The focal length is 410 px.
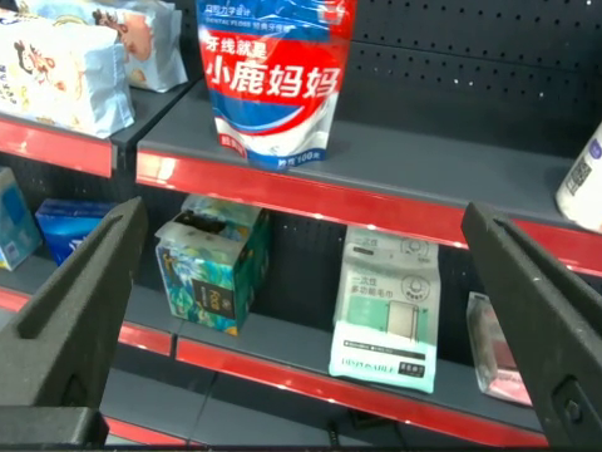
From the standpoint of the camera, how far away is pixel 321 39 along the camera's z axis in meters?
0.37

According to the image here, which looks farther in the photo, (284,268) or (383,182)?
(284,268)

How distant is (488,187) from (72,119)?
0.45 meters

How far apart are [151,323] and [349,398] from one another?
36.0 cm

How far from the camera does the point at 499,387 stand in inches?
26.76

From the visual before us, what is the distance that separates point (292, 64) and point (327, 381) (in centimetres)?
49.4

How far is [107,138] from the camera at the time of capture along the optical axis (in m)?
0.46

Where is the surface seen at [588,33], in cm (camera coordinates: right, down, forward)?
(36.8, -24.7, 56.0)

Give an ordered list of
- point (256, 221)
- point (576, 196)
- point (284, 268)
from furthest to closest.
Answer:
point (284, 268), point (256, 221), point (576, 196)

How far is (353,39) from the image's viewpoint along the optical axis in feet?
2.01

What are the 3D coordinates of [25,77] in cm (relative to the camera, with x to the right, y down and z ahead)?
(-29.1, -15.8, 42.6)

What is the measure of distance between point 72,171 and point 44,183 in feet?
0.31

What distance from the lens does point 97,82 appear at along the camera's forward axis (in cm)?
42.3

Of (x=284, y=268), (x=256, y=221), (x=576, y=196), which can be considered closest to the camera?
(x=576, y=196)

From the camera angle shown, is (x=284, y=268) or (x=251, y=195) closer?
(x=251, y=195)

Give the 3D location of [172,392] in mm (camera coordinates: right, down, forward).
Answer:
(-302, 392, 955)

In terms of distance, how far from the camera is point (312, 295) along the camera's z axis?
31.66 inches

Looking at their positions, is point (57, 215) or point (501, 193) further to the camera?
point (57, 215)

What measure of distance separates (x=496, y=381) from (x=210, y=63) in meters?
0.64

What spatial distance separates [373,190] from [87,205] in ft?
1.77

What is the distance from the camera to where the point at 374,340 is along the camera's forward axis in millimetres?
681

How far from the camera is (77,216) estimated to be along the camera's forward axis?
69.6 centimetres

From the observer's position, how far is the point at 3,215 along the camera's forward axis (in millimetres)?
722
